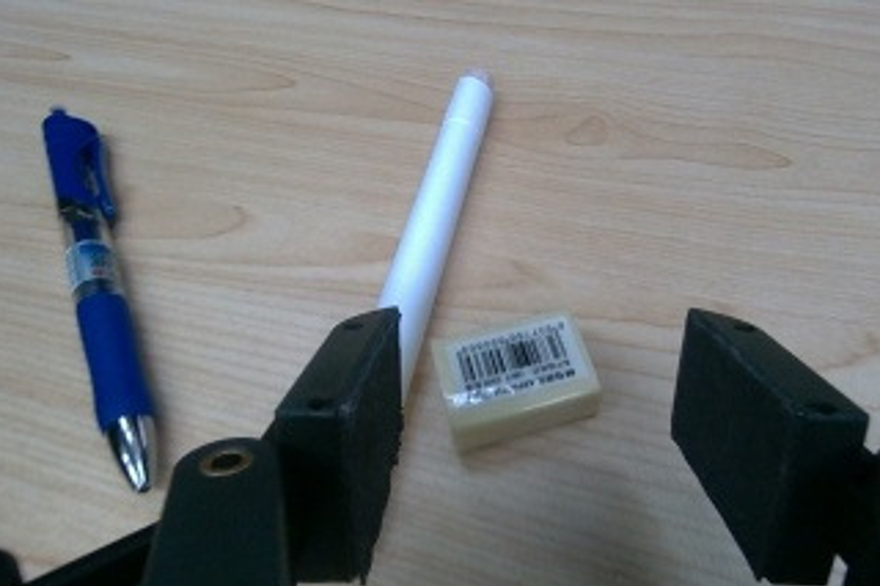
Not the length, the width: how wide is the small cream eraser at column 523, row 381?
I'd estimate 3.1 cm.
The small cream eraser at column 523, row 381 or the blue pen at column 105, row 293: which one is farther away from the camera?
I think the blue pen.
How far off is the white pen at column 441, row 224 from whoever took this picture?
The white pen at column 441, row 224 sits about 15.4 cm away.
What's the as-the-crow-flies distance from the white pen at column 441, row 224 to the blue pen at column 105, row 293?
Just about 8.6 cm.
